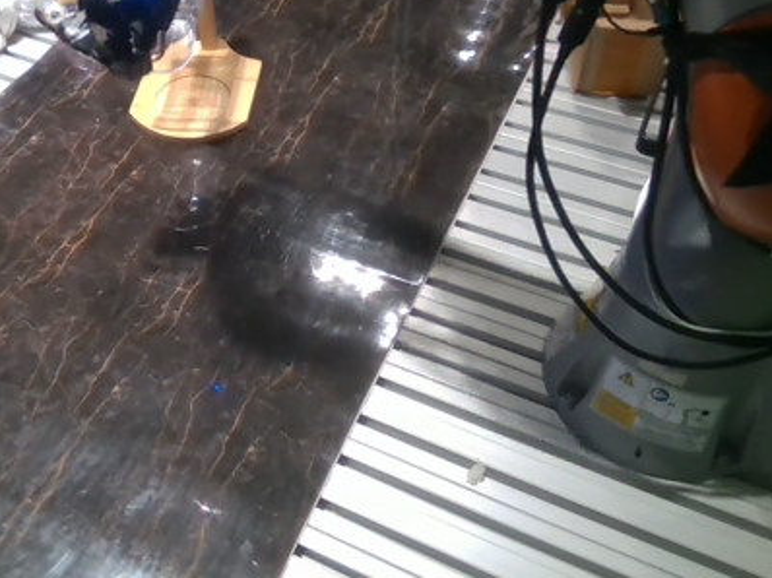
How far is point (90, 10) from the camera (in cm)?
76.7
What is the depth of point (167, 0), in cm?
82.7
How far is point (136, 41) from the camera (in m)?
0.852
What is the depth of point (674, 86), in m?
0.515
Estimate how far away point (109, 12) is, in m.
0.782
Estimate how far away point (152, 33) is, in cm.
83.7
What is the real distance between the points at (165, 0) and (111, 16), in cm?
6.5
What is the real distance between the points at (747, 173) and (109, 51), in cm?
54.7
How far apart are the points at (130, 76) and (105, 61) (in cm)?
5.1
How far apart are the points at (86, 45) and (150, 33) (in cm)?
7.1
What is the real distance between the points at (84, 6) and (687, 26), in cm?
49.3
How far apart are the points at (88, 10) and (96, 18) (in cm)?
1.1
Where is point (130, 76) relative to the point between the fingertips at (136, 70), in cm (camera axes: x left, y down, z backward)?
0.4, 0.8, 1.3
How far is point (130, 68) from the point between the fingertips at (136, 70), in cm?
2.7
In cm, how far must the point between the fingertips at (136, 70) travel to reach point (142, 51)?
3.5
